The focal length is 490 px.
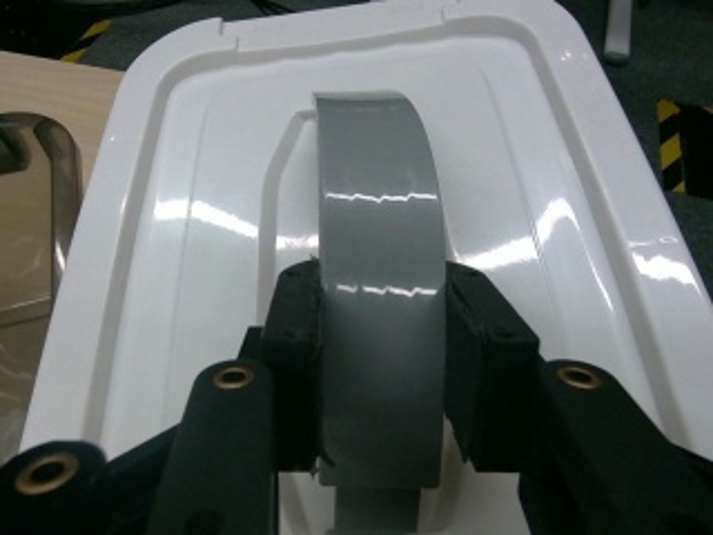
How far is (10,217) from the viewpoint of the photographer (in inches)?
13.72

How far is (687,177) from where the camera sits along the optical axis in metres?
1.180

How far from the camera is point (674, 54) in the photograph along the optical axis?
4.730 feet

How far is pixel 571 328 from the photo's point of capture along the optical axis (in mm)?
112

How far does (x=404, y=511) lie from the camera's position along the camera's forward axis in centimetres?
9.3

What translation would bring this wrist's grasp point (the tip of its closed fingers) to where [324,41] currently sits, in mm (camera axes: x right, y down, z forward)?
(-16, -88, 62)

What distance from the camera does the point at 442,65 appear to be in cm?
17.3

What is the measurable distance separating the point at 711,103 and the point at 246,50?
156.4 centimetres

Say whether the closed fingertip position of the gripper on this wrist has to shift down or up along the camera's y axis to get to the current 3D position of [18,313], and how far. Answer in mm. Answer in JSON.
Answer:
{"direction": "down", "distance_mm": 24}

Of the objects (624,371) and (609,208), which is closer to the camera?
(624,371)

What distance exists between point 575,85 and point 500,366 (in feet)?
0.399

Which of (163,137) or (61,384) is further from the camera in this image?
(163,137)

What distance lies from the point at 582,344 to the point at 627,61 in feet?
5.291

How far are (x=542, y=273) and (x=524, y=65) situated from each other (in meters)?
0.086

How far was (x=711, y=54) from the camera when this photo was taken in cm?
144.5

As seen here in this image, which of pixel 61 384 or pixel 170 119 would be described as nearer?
pixel 61 384

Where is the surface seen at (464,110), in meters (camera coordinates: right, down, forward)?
(0.036, -0.053, 0.165)

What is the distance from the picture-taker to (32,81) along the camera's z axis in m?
0.430

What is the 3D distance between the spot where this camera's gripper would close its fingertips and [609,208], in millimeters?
64

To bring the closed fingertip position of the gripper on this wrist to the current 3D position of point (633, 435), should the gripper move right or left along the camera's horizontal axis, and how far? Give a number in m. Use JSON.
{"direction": "right", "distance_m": 0.028}

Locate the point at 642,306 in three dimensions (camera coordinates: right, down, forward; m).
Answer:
(0.060, 0.008, 0.104)

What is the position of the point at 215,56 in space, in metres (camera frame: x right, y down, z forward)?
(-0.052, -0.078, 0.176)

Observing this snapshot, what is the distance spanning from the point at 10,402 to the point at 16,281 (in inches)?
3.40

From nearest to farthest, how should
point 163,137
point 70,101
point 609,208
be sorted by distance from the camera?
point 609,208, point 163,137, point 70,101

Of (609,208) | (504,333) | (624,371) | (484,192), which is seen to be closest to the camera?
(504,333)

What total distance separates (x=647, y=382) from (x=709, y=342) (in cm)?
1.4

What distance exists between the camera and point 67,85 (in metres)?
0.427
